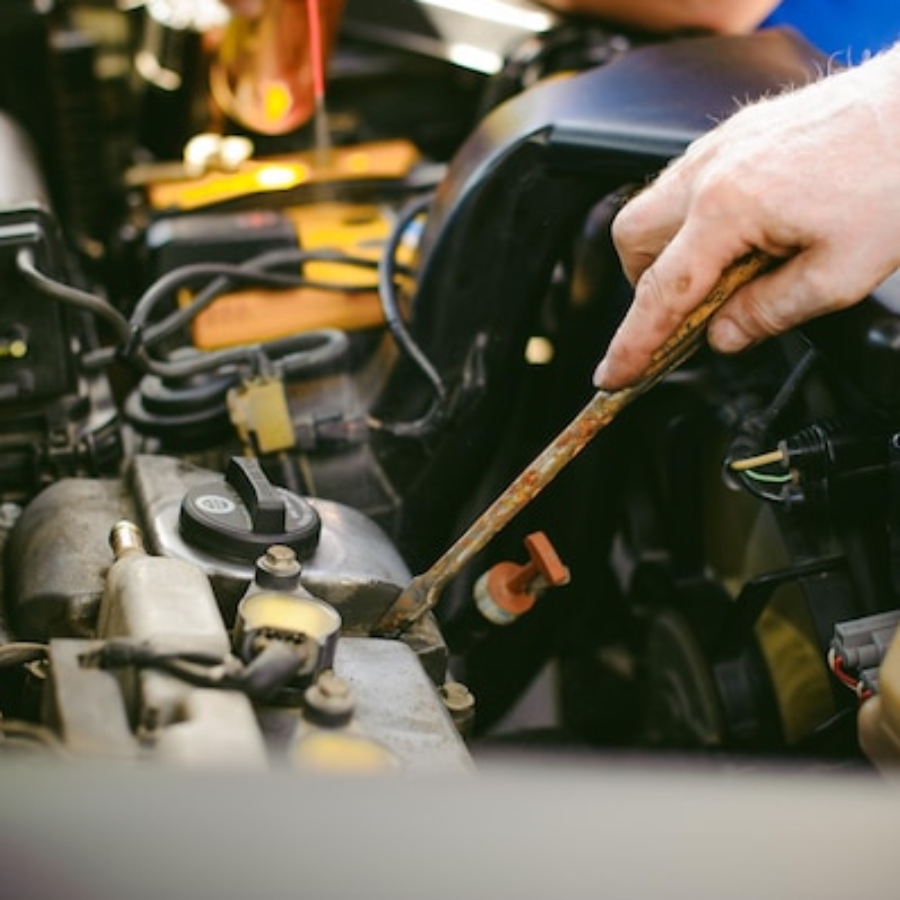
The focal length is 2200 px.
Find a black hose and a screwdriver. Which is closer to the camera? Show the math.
Black hose: pixel (401, 326), depth ≈ 119.0 cm
Screwdriver: pixel (564, 451), depth ≈ 100.0 cm
Depths: 100.0 < 119.0
Closer to the camera: screwdriver
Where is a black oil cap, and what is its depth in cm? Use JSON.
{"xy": [247, 514], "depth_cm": 100.5}
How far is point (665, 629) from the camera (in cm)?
121.2
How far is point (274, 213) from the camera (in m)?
1.373
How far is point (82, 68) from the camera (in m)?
1.633
